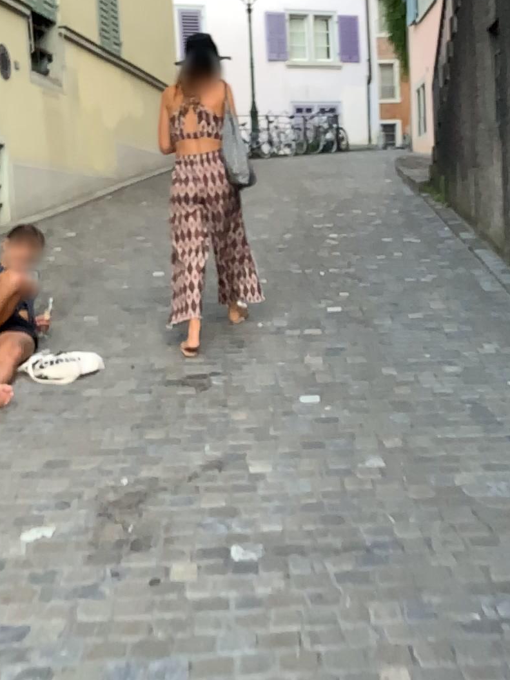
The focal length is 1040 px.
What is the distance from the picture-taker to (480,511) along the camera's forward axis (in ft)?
11.0

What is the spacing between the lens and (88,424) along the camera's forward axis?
170 inches

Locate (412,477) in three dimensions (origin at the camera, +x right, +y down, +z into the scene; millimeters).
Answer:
(554, 480, 3663)

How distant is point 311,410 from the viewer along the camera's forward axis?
14.5ft

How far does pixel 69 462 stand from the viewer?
153 inches

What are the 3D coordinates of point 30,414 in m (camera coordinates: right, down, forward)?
(-0.93, 0.31, 4.43)

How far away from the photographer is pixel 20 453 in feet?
13.0

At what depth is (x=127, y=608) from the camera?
2.82 m

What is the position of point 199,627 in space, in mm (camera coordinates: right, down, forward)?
(-137, 723, 2706)

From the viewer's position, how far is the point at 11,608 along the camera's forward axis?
2825 millimetres

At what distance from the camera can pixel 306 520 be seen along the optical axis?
333cm

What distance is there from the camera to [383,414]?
4.35m
